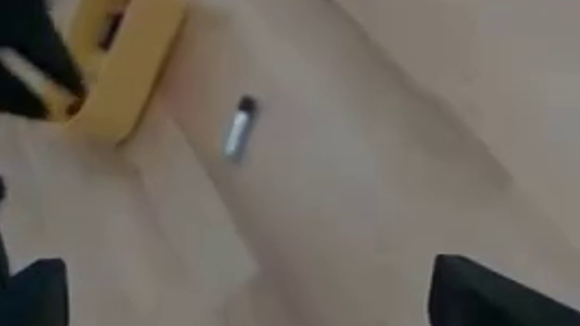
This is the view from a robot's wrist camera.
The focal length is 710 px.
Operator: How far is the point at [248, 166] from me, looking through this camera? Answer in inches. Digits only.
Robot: 18.3
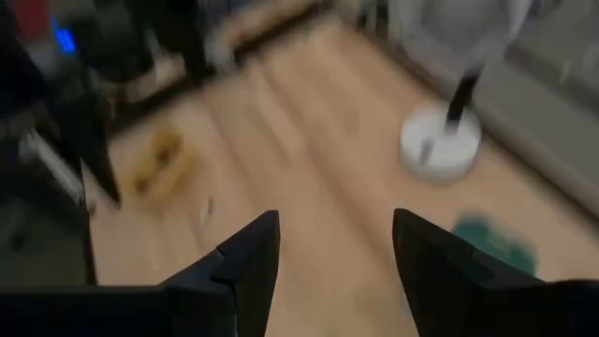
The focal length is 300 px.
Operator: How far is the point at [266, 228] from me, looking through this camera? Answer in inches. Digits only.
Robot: 3.5
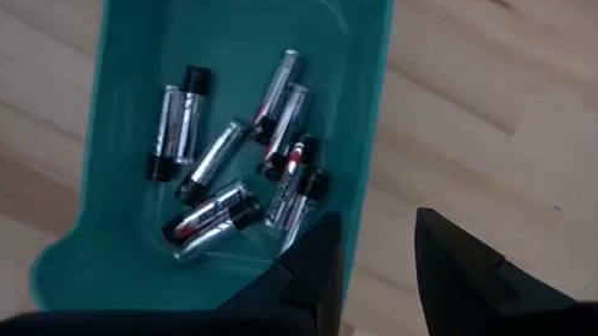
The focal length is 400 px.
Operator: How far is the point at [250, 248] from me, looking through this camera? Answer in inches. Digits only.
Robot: 7.4
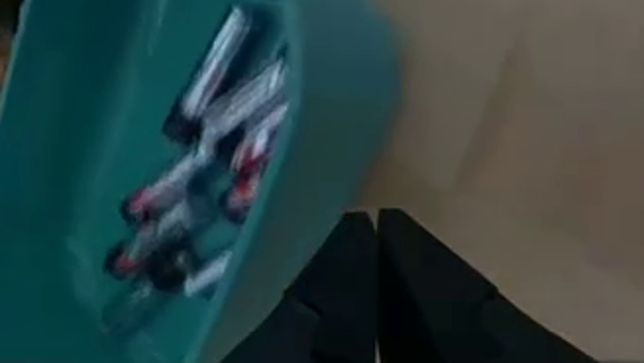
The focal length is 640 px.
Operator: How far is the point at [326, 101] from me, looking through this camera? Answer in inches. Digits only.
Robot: 4.9
